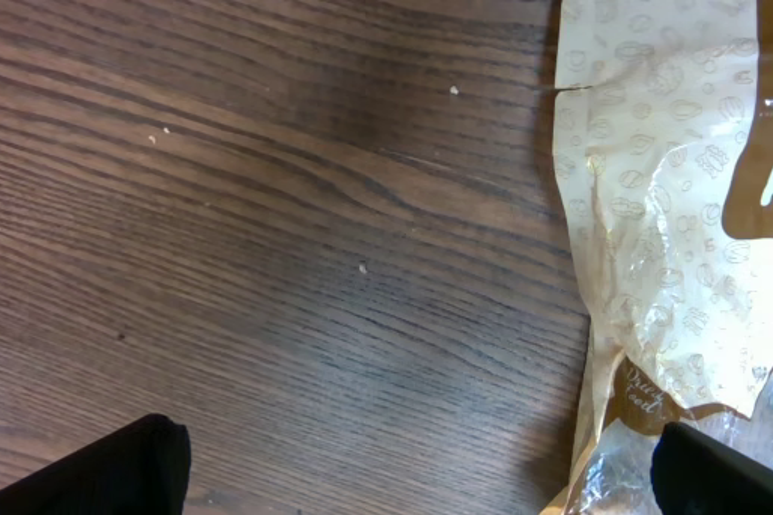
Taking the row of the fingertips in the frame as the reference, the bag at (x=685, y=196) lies above it.
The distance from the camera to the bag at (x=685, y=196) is 5 inches.
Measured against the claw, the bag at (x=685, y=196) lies right.
